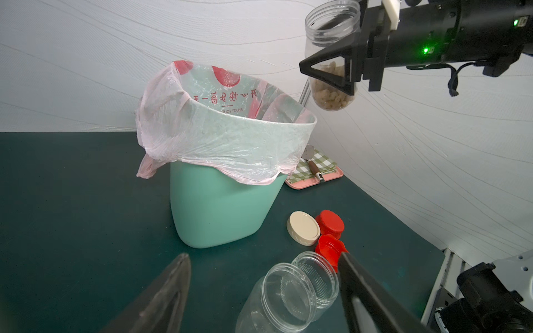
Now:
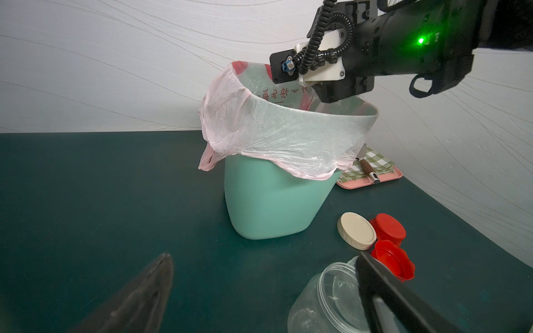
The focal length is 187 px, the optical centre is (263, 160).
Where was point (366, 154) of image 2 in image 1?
[314, 156]
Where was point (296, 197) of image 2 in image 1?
[244, 202]
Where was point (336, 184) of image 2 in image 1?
[286, 185]
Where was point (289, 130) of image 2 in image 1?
[231, 136]
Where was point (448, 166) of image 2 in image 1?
[377, 165]
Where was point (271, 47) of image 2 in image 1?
[222, 48]
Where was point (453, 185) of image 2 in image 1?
[380, 181]
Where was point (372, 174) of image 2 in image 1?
[318, 174]
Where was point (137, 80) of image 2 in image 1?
[55, 69]
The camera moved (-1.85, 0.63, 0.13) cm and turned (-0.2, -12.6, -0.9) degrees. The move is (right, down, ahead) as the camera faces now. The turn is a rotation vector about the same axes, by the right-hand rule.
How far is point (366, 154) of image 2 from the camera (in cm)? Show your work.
Same point in image 1: (314, 156)
Lens distortion: small
With the camera's turn undone = (314, 156) rotated by (0.2, 12.6, 0.9) degrees = (362, 156)
Disparity in x = 362 − 366 = -4 px, too small to triangulate
Estimated depth ≈ 73.0 cm
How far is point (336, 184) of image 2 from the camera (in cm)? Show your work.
Same point in image 1: (286, 185)
Lens distortion: small
With the camera's turn undone = (286, 185) rotated by (0.2, 12.6, 0.9) degrees = (329, 186)
Disparity in x = 329 − 336 = -7 px, too small to triangulate
Estimated depth ≈ 55.4 cm
